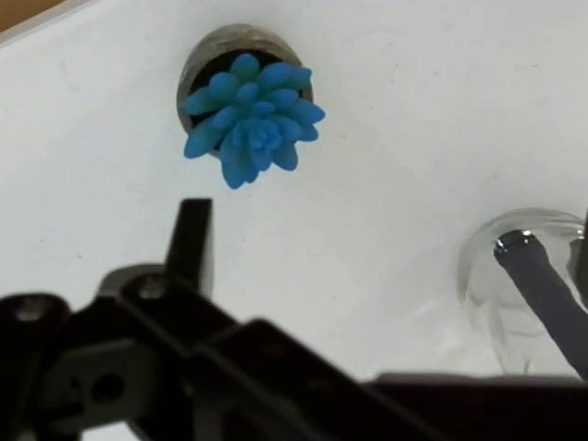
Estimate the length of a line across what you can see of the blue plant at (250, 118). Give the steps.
Physical span ≈ 4.8 cm
Endpoints: (221, 161), (289, 64)
Span in pixels = √((289 − 221)² + (161 − 64)²) = 118 px
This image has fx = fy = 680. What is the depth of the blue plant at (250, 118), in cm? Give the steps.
Depth = focal length × physical span / span in pixels = 680 × 4.8 / 118 = 27.7 cm
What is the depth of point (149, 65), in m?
0.342
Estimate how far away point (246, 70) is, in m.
0.271
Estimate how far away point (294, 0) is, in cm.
33.3
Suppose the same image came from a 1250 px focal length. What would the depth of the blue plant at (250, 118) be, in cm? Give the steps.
Depth = focal length × physical span / span in pixels = 1250 × 4.8 / 118 = 50.8 cm
